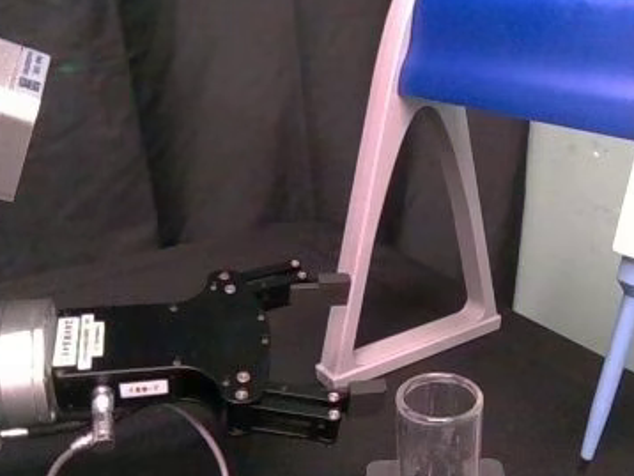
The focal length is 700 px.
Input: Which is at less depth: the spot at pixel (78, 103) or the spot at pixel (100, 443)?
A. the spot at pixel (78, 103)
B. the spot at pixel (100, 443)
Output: B. the spot at pixel (100, 443)
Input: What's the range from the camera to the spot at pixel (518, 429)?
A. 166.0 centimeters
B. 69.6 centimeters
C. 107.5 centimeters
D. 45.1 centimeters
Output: D. 45.1 centimeters
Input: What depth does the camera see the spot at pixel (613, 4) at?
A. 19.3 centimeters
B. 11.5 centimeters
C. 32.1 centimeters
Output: C. 32.1 centimeters
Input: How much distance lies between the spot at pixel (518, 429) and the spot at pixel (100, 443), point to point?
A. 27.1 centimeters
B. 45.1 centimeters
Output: A. 27.1 centimeters
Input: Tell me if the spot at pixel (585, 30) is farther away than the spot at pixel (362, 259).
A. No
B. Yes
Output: A. No
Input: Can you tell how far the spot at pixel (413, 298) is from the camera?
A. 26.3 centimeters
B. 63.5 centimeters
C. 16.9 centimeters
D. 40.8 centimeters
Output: B. 63.5 centimeters
